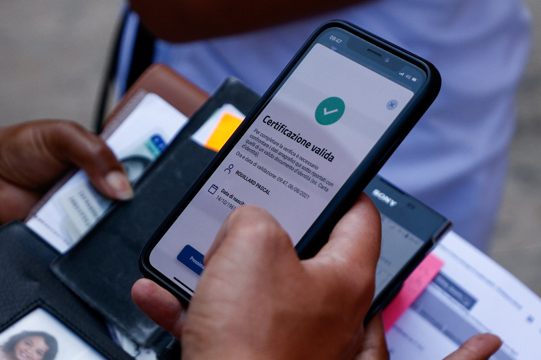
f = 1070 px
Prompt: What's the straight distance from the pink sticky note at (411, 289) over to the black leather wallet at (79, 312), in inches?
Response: The vector from the pink sticky note at (411, 289) to the black leather wallet at (79, 312) has a length of 6.4 inches.

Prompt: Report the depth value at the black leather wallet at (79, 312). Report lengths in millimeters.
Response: The black leather wallet at (79, 312) has a depth from the camera of 519 millimeters.

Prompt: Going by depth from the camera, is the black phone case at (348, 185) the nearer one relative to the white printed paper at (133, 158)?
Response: yes

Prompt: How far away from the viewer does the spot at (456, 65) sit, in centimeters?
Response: The range from the camera to the spot at (456, 65) is 63.7 centimeters.

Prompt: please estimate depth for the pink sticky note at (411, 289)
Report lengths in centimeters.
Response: The camera sees the pink sticky note at (411, 289) at a depth of 52.5 centimeters.

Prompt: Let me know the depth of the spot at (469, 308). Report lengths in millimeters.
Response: The spot at (469, 308) appears at a camera distance of 521 millimeters.

